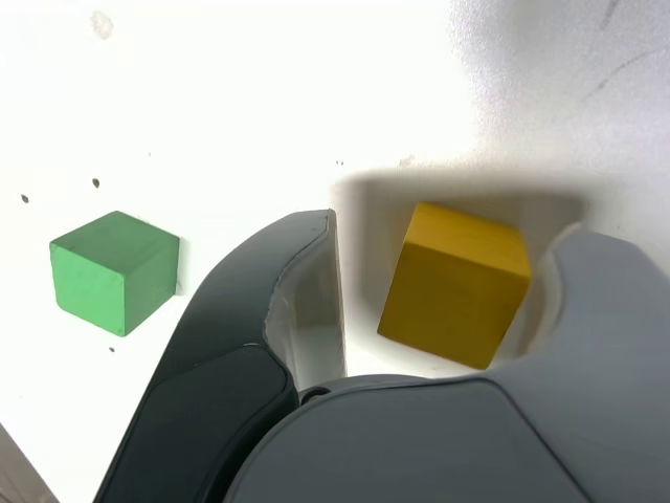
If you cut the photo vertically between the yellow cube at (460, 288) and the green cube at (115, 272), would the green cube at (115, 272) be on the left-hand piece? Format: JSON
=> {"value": "yes"}
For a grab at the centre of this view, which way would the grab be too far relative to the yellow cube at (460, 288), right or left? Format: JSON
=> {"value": "left"}
